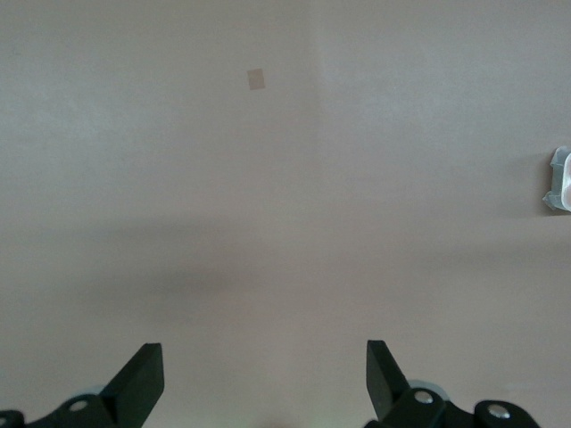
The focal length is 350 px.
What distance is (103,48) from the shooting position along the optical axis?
0.531 metres

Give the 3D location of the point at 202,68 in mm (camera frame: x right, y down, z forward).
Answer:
(-134, -234, 537)

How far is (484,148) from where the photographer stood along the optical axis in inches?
22.00

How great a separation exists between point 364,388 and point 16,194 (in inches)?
27.38

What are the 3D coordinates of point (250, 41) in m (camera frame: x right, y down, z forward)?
(-0.059, -0.272, 0.530)

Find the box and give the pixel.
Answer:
[561,178]

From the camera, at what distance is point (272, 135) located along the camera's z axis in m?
0.555

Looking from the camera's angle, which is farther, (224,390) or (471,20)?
(224,390)

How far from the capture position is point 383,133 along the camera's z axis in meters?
0.555

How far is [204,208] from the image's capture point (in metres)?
0.576

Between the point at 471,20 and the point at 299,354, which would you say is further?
the point at 299,354

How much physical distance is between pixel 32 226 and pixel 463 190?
72.7 cm

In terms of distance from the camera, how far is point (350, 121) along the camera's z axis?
0.551 m

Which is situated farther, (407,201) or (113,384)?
(407,201)

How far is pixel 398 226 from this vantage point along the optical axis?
1.908ft

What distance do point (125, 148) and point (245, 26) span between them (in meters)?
0.271

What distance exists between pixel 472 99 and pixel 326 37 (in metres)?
0.251

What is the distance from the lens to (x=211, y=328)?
24.23 inches
